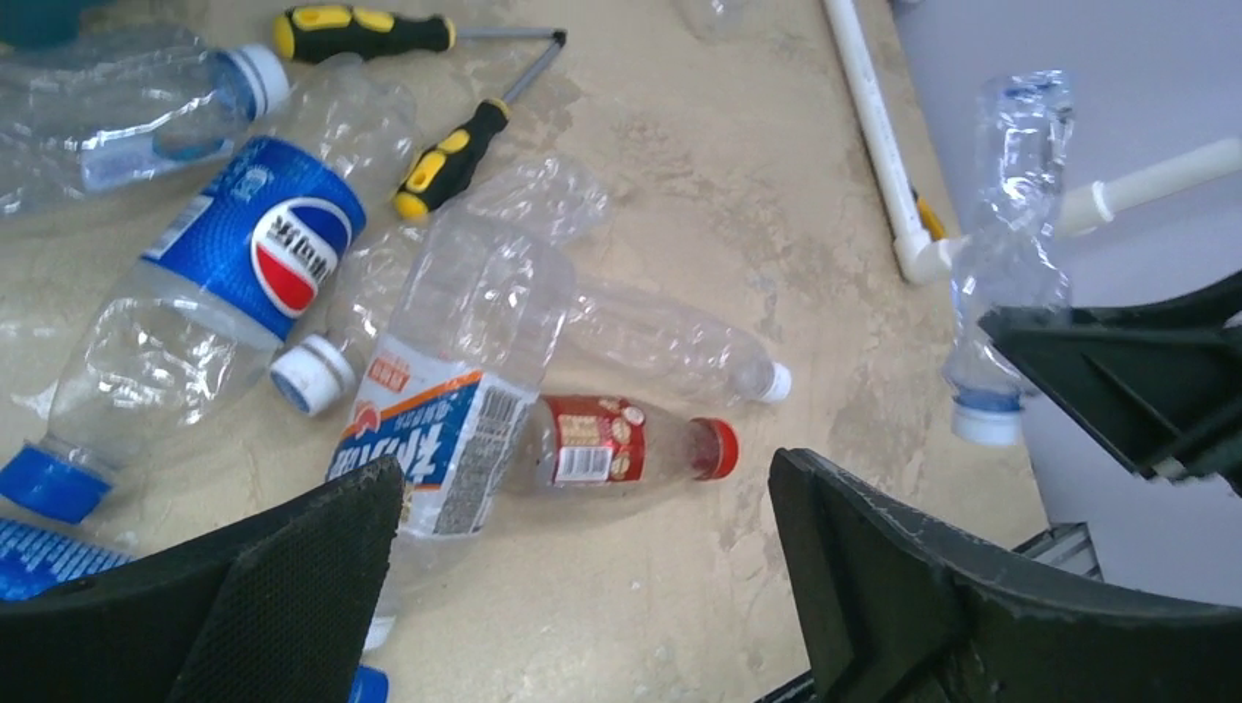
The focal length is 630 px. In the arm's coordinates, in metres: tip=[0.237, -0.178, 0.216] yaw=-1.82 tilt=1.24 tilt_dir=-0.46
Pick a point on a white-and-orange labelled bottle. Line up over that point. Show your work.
White-and-orange labelled bottle: at (440, 440)
Where the gripper would land: (435, 509)
Offset right in the image ≈ -0.004 m
Offset up in the image ≈ 0.026 m
Image right, in the arm's axes = (cos(yaw), sin(yaw)) = (cos(-1.82), sin(-1.82)) = (-0.247, -0.969)
Image up, in the arm's axes = (-sin(yaw), cos(yaw)) = (0.969, -0.247)
Move = offset right × image right + offset up × image up = -0.004 × (-0.247, -0.969) + 0.026 × (0.969, -0.247) = (0.026, -0.003) m
Target = tip + move = (0.237, -0.178) + (0.026, -0.003) = (0.263, -0.181) m
Length of the move = √(0.026² + (-0.003)²) = 0.026 m
Lined up to begin with (within 0.02 m)? 0.026 ≥ 0.02, so no
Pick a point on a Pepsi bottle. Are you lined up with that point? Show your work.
Pepsi bottle: at (249, 264)
Where the gripper would land: (435, 509)
Offset right in the image ≈ -0.083 m
Offset up in the image ≈ 0.094 m
Image right, in the arm's axes = (cos(yaw), sin(yaw)) = (cos(-1.82), sin(-1.82)) = (-0.247, -0.969)
Image up, in the arm's axes = (-sin(yaw), cos(yaw)) = (0.969, -0.247)
Move = offset right × image right + offset up × image up = -0.083 × (-0.247, -0.969) + 0.094 × (0.969, -0.247) = (0.112, 0.057) m
Target = tip + move = (0.237, -0.178) + (0.112, 0.057) = (0.349, -0.121) m
Length of the move = √(0.112² + 0.057²) = 0.126 m
Lined up (within 0.02 m)? 0.126 ≥ 0.02, so no
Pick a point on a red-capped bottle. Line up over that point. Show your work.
Red-capped bottle: at (615, 445)
Where the gripper would land: (435, 509)
Offset right in the image ≈ 0.096 m
Offset up in the image ≈ 0.040 m
Image right, in the arm's axes = (cos(yaw), sin(yaw)) = (cos(-1.82), sin(-1.82)) = (-0.247, -0.969)
Image up, in the arm's axes = (-sin(yaw), cos(yaw)) = (0.969, -0.247)
Move = offset right × image right + offset up × image up = 0.096 × (-0.247, -0.969) + 0.040 × (0.969, -0.247) = (0.015, -0.103) m
Target = tip + move = (0.237, -0.178) + (0.015, -0.103) = (0.252, -0.281) m
Length of the move = √(0.015² + (-0.103)²) = 0.104 m
Lined up to begin with (within 0.02 m)? 0.104 ≥ 0.02, so no
